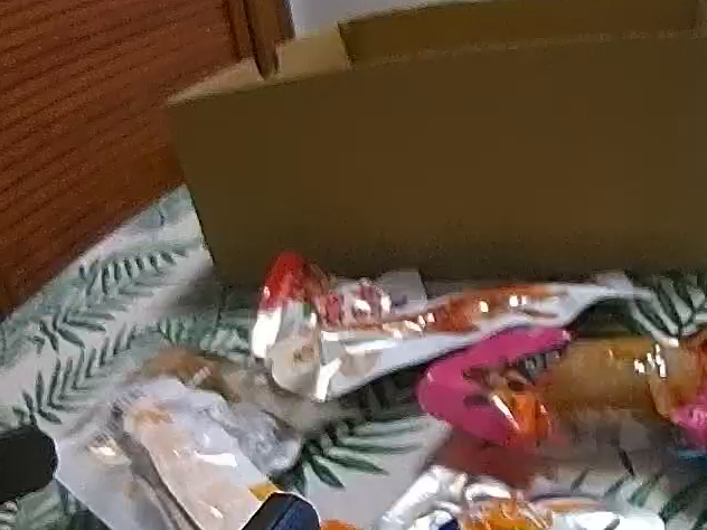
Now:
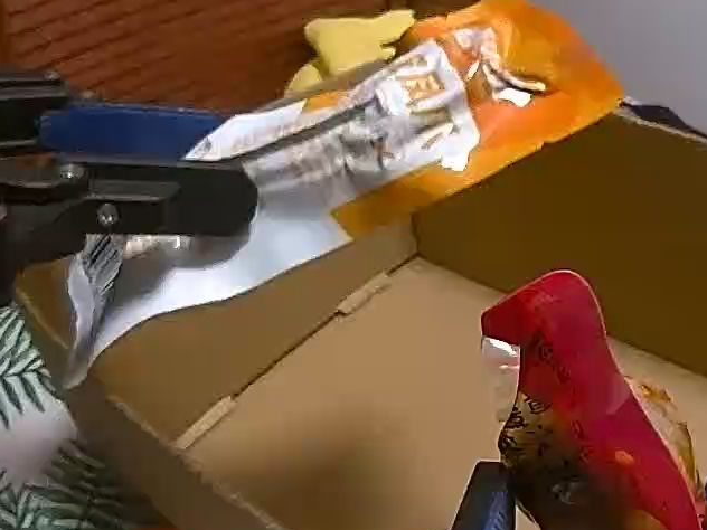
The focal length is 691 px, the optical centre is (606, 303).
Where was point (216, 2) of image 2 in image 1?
[121, 119]
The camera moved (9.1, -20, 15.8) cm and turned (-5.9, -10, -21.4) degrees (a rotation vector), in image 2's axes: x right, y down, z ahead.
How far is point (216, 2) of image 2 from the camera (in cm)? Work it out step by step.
Same point in image 1: (121, 119)
Lens distortion: too large to triangulate
Depth ≈ 75.6 cm
